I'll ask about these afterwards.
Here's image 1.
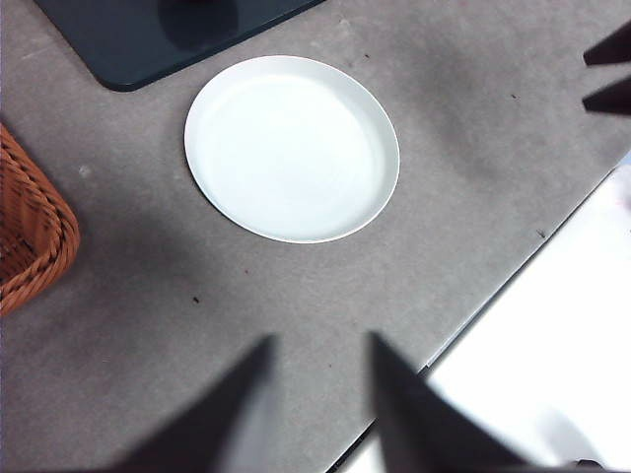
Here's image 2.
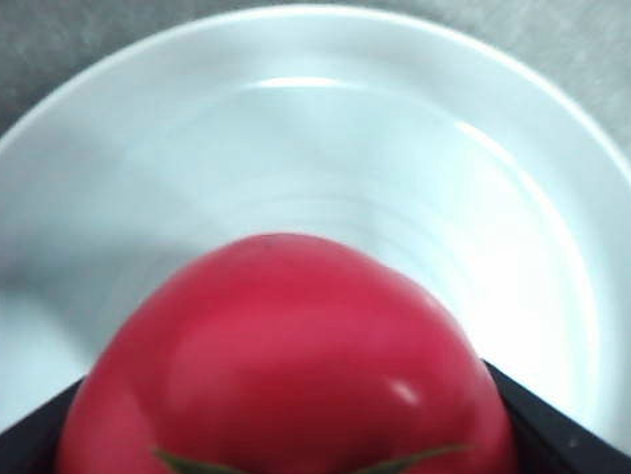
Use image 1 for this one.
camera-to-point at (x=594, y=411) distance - 0.373 m
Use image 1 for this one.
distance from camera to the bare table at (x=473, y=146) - 0.452 m
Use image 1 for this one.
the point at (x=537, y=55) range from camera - 0.523 m
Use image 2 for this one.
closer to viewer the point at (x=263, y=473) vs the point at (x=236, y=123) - the point at (x=263, y=473)
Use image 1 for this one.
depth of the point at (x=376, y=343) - 0.356 m
